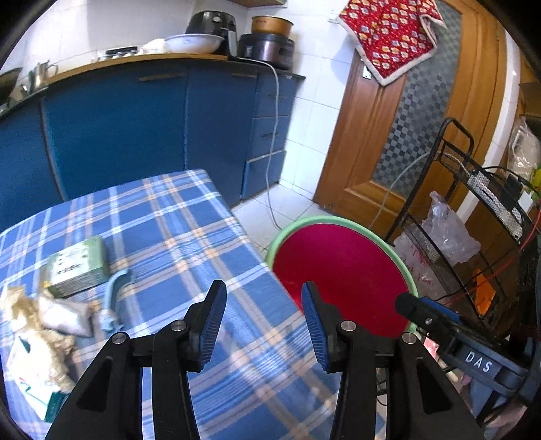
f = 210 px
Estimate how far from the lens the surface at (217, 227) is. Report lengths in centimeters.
26.8 centimeters.
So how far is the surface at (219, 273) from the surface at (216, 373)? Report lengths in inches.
4.1 inches.
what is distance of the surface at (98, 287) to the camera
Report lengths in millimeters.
169 millimeters.
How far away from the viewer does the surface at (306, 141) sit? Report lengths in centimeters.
121.1 centimeters.
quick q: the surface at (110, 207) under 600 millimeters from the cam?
Yep.
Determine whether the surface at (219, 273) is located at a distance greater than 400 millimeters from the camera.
Nope.
